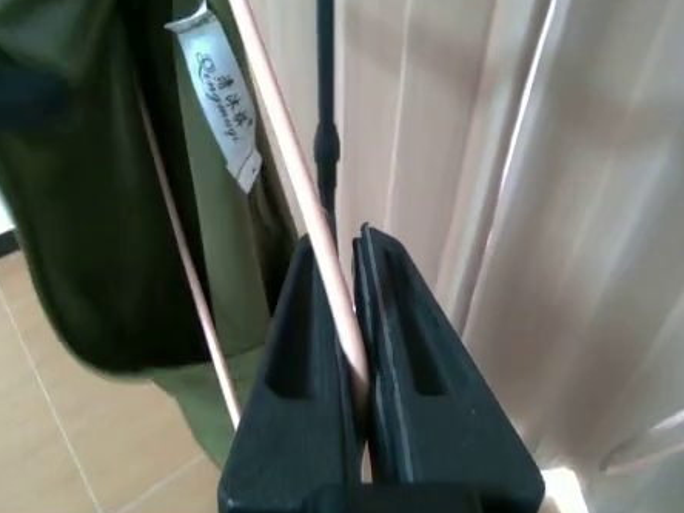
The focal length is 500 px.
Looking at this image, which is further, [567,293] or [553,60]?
[567,293]

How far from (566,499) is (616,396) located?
0.978 feet

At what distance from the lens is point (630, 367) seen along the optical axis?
816 millimetres

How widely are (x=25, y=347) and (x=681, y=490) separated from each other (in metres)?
1.537

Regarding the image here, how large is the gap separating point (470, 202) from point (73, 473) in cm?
103.7

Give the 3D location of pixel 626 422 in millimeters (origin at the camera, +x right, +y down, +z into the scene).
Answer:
(498, 292, 897)

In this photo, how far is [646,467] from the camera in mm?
913

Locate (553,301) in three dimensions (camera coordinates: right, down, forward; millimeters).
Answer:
(348, 74, 842)

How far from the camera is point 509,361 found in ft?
3.278

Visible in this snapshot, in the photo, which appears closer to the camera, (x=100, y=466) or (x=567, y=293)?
(x=567, y=293)

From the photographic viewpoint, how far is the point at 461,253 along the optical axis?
36.47 inches

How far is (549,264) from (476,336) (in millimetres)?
268

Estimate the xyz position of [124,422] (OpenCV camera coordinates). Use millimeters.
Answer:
(-526, 402, 1166)

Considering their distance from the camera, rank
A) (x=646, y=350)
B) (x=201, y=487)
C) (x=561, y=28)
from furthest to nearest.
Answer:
(x=201, y=487), (x=646, y=350), (x=561, y=28)

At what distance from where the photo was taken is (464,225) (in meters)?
0.888

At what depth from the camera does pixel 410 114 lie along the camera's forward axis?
0.791 metres

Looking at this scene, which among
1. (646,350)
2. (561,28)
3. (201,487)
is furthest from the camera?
(201,487)

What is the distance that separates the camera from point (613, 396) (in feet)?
2.881

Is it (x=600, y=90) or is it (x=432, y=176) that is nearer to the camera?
(x=600, y=90)

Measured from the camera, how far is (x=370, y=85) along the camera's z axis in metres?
0.854

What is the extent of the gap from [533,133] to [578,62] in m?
0.106

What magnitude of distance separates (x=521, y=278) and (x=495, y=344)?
0.192 metres

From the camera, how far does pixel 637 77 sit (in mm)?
581
